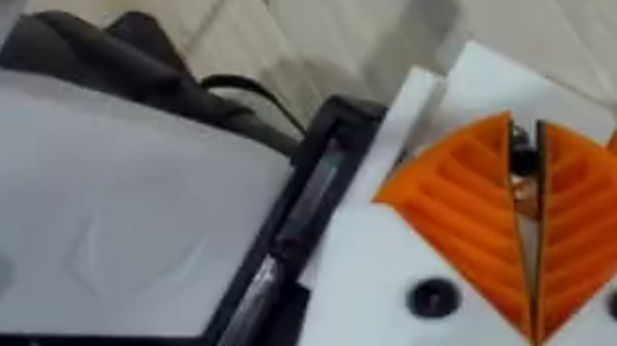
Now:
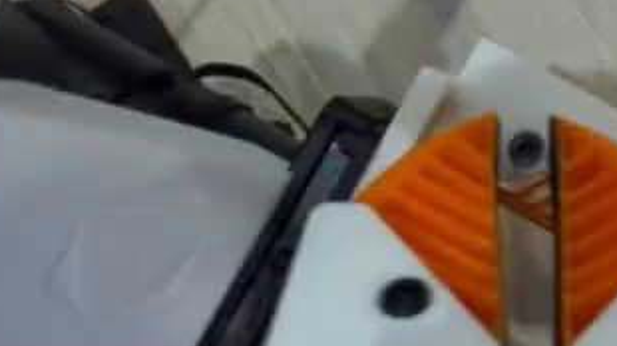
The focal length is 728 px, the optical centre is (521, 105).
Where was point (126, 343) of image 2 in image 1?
[138, 323]
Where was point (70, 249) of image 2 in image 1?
[89, 231]
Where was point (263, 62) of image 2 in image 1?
[266, 77]
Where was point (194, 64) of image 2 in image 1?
[200, 78]
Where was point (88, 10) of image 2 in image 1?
[101, 27]
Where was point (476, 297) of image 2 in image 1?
on the gripper
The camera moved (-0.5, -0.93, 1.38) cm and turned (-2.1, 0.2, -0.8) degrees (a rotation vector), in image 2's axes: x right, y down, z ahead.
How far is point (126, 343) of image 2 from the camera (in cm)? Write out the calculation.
Same point in image 1: (138, 323)
Lens distortion: small
Corrected for the turn = (138, 323) rotated by (2.1, -0.2, 0.8) degrees = (136, 289)
Shift in y = 289 - 343 = -54 px
Pixels from centre = 289 - 105 = 184 px
Depth = (focal length * move down - pixels from centre * move ahead) / shift = (728 * (-0.93) - 184 * 1.38) / (-54) = (-677.04 - 253.92) / (-54) = -930.96 / (-54) = 17.2 cm
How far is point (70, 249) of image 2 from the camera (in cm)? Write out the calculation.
Same point in image 1: (89, 231)
Lens distortion: small
Corrected for the turn = (89, 231) rotated by (2.1, -0.2, 0.8) degrees = (86, 198)
Shift in y = 198 - 249 = -51 px
Pixels from centre = 198 - 105 = 93 px
Depth = (focal length * move down - pixels from centre * move ahead) / shift = (728 * (-0.93) - 93 * 1.38) / (-51) = (-677.04 - 128.34) / (-51) = -805.38 / (-51) = 15.8 cm
